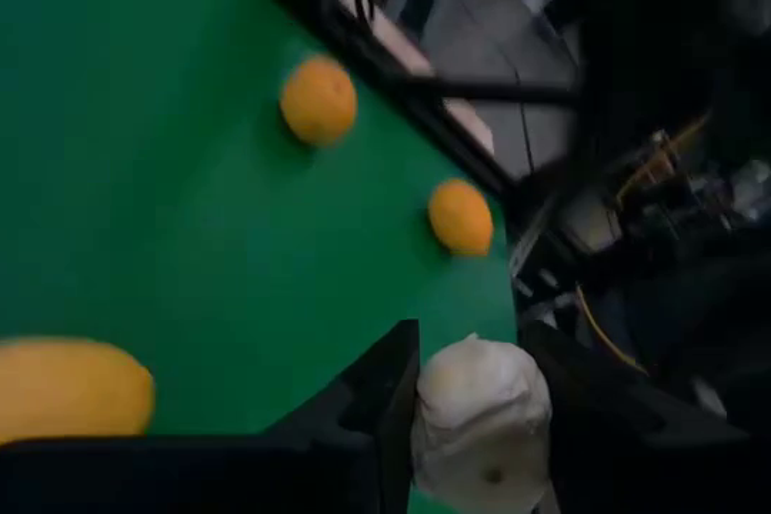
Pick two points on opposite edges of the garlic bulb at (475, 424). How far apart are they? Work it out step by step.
Actual span ~ 2.5 cm
Endpoints: (415, 422), (549, 427)
Span in pixels = sqrt((549 - 415)**2 + (427 - 422)**2) = 134 px
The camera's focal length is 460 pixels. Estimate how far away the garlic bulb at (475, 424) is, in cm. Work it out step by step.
Depth = focal length * actual span / span in pixels = 460 * 2.5 / 134 = 8.6 cm
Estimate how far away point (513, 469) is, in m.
0.09
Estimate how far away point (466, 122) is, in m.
0.66
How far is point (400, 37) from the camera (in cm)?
63.0
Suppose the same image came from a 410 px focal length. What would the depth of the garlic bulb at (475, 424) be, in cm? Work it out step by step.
Depth = focal length * actual span / span in pixels = 410 * 2.5 / 134 = 7.6 cm
